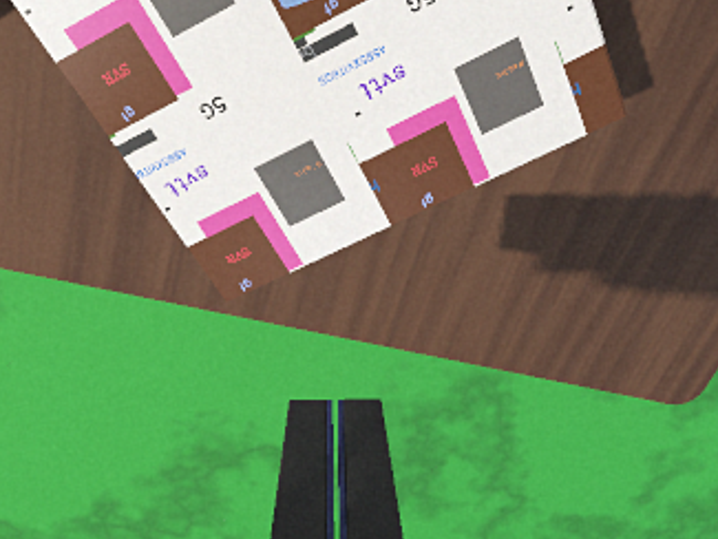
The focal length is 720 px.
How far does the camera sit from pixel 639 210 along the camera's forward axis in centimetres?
26.7

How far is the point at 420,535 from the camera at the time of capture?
35.3 centimetres

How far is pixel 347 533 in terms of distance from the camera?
0.13 meters

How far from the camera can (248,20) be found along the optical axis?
0.636 feet

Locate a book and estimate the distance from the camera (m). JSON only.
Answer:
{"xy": [317, 80], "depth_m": 0.203}

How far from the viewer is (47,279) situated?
26.9cm

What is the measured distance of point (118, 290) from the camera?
0.27 m

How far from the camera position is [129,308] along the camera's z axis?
27.7cm

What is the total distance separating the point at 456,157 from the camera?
0.22 meters
